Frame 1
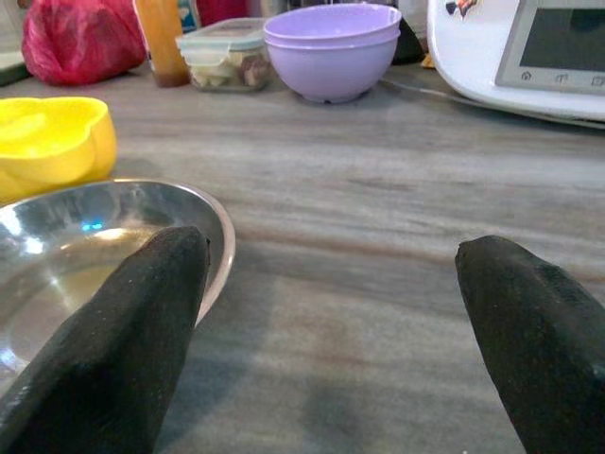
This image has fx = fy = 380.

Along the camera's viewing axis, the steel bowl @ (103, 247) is 216mm out.
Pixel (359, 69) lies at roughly 363mm from the camera.
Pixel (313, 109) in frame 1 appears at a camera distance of 394mm.
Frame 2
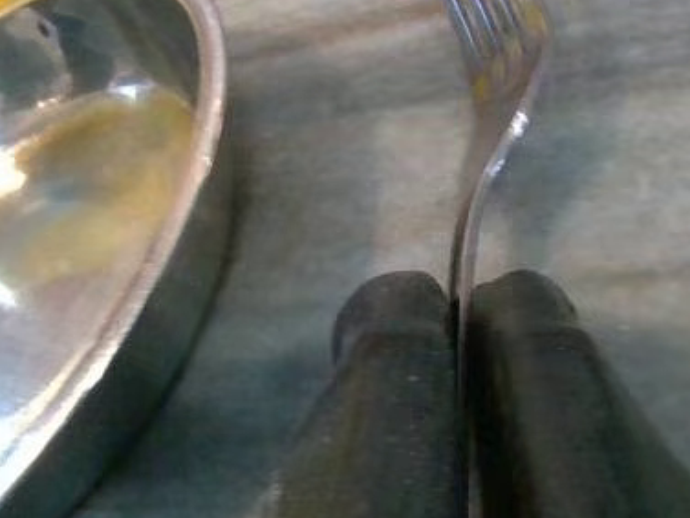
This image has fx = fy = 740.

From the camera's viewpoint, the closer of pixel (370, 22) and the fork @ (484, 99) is the fork @ (484, 99).
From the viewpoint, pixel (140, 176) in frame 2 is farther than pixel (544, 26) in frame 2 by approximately 36mm.
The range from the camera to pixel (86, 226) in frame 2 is 172mm.
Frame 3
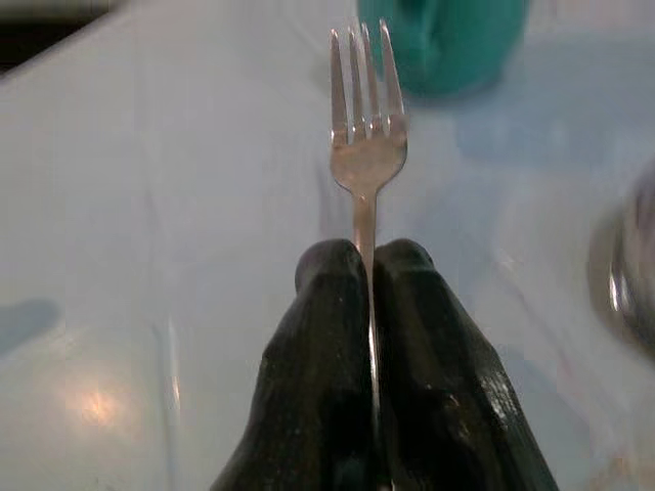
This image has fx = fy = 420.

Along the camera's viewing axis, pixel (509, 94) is 198mm out.
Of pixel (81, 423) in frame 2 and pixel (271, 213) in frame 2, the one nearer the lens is pixel (81, 423) in frame 2.
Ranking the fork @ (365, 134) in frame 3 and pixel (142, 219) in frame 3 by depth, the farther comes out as pixel (142, 219) in frame 3.
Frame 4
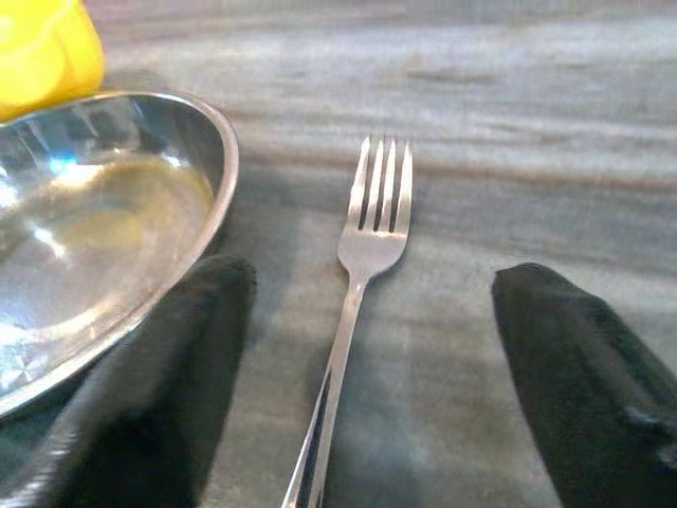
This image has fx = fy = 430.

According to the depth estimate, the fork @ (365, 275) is 140mm from the camera.
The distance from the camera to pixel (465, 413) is 108mm.
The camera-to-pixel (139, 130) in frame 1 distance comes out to 381mm.
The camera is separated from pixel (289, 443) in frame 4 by 109mm.
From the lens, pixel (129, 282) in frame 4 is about 153mm away.
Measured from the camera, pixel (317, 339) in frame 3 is 63mm away.
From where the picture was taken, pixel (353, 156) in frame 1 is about 303mm away.
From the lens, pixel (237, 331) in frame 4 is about 93mm away.
